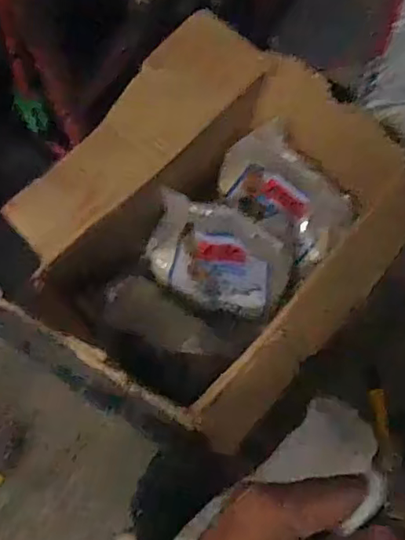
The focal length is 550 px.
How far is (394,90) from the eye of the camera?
30.97 inches

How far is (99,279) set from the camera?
631mm

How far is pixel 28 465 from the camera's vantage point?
4.239ft

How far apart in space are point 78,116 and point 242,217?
0.689 ft

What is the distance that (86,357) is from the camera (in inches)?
19.30

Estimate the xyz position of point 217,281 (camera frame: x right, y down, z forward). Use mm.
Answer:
(18, 13, 676)

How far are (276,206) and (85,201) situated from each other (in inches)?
9.97

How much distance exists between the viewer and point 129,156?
57.1cm

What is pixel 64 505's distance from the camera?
1279 millimetres

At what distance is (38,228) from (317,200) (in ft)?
1.072

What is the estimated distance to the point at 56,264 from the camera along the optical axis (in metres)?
0.531

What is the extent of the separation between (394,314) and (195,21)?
0.496 metres

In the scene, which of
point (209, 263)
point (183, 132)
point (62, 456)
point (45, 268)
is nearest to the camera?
point (45, 268)

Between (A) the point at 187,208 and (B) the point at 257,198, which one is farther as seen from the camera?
(B) the point at 257,198

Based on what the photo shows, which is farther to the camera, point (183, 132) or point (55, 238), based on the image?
point (183, 132)

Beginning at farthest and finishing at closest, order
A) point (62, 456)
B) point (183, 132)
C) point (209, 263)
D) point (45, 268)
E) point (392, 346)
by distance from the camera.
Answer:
point (62, 456), point (392, 346), point (209, 263), point (183, 132), point (45, 268)

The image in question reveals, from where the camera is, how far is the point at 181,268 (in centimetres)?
68.4

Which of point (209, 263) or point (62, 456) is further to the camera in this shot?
point (62, 456)

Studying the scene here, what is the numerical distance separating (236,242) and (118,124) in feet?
0.621

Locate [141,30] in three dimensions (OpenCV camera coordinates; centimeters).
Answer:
(-6.4, -25.4, 56.2)

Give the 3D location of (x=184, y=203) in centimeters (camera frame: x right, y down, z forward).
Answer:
(-2.0, -7.7, 62.4)

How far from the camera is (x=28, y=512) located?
1277 millimetres

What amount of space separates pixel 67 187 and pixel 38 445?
3.022ft
